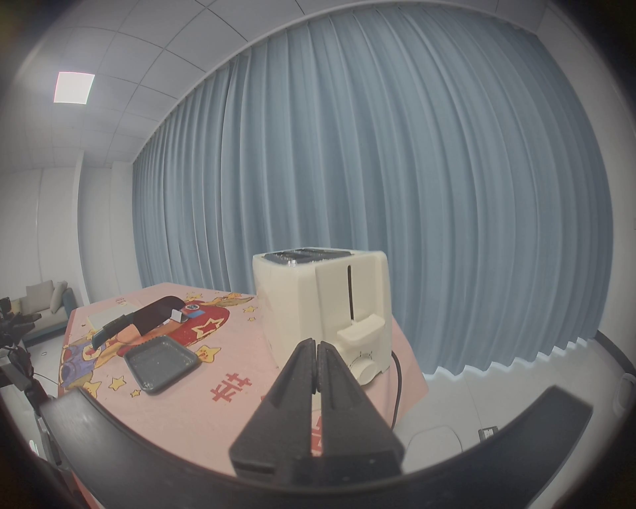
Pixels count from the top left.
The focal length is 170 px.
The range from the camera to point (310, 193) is 0.997 m.
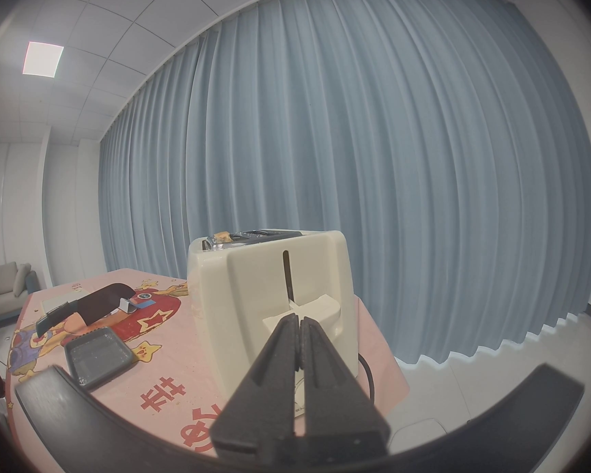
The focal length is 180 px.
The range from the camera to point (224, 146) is 1.082 m.
